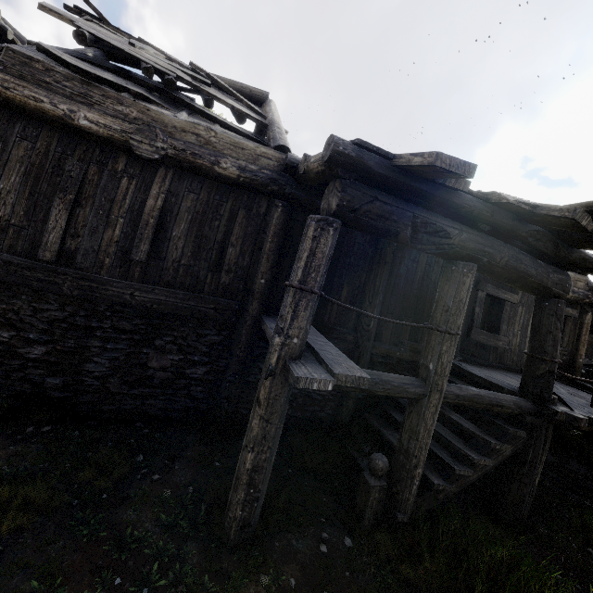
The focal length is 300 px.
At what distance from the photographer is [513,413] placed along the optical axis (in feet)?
15.8

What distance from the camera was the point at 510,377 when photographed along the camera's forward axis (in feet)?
22.6

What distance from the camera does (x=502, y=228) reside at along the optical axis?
421 cm

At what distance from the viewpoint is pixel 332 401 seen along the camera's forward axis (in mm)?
6297

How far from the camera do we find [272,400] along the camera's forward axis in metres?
3.51

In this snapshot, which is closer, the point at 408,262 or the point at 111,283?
the point at 111,283

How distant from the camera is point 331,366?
3.52 meters

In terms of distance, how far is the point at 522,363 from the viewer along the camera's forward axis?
8.01m

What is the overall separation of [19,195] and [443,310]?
6472mm

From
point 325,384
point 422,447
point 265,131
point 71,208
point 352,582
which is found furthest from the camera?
point 265,131

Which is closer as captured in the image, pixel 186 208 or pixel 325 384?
pixel 325 384

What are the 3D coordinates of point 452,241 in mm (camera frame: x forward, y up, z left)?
(4039, 751, -2127)

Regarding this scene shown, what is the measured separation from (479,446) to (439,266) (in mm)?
3770

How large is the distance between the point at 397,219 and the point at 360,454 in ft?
14.2

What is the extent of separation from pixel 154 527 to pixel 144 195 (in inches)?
185

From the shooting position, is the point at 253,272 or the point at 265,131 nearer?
the point at 253,272

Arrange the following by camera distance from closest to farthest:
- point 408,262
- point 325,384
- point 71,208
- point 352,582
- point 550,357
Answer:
point 325,384
point 352,582
point 71,208
point 550,357
point 408,262

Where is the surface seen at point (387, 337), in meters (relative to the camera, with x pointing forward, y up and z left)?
(6.60, -0.92, -2.03)

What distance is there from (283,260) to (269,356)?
256 centimetres

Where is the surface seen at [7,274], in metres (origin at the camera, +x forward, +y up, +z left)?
(4.40, 0.32, 4.28)

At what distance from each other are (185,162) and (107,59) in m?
6.32

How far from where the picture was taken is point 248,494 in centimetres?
352

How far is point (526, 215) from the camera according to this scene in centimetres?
405
